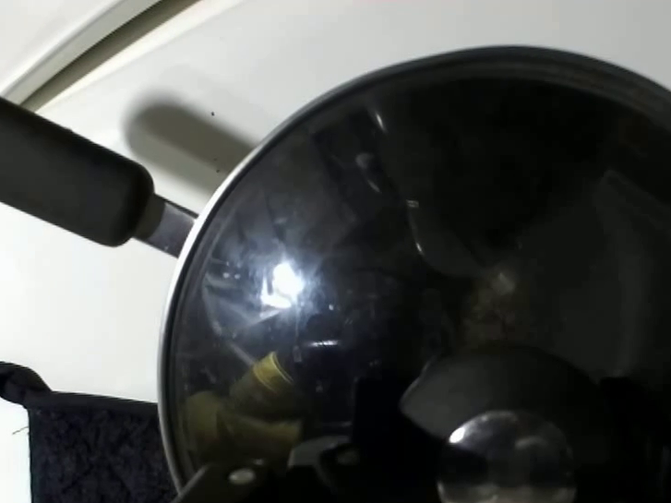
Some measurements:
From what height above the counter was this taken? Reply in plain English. The camera is at 31.5cm.
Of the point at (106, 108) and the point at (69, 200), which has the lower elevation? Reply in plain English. The point at (106, 108) is lower.
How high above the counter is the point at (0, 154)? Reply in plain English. It's 12.8cm up.
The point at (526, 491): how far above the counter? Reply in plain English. Its height is 17.8cm.
